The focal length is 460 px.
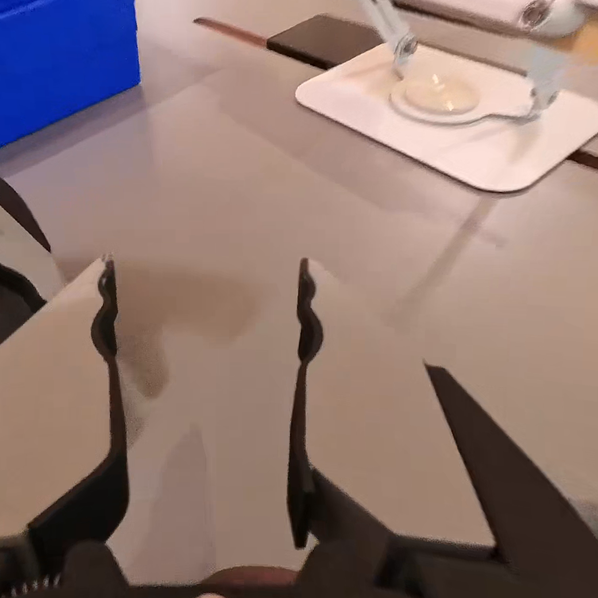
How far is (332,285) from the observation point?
123 millimetres

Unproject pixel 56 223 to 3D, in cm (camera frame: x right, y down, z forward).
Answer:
(-18.6, -5.9, 32.8)

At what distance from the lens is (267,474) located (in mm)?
222

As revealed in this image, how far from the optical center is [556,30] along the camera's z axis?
268mm

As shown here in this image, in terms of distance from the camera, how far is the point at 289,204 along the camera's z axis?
0.354m

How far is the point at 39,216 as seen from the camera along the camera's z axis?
0.331 metres

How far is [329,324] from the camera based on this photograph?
0.106 metres

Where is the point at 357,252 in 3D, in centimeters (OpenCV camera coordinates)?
(3.6, -3.1, 32.5)

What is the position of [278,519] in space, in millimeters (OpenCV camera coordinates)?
(-10, 100, 210)

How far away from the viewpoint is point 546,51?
0.350 metres

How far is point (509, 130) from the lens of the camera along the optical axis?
421mm

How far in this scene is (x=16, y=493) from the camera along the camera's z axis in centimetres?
6.0
